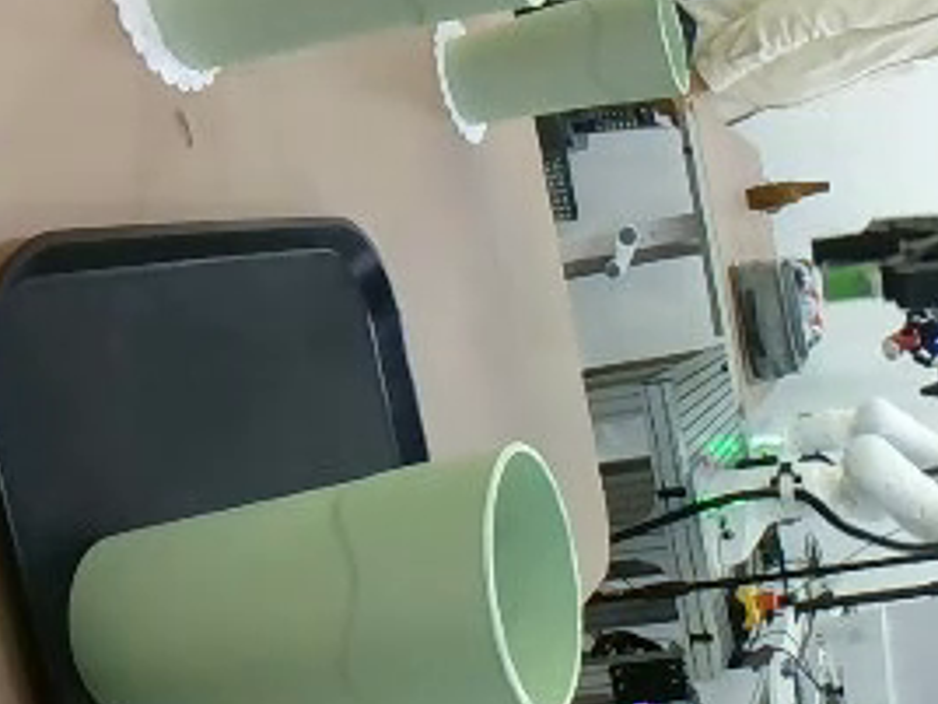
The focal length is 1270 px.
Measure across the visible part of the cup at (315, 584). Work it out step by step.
True size ~ 16.8 cm
Edge pixels: (75, 584), (579, 584)
Size in the image = 579 - 75 = 504 px
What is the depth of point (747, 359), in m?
2.259
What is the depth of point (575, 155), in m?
2.766
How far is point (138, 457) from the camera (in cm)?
44.9
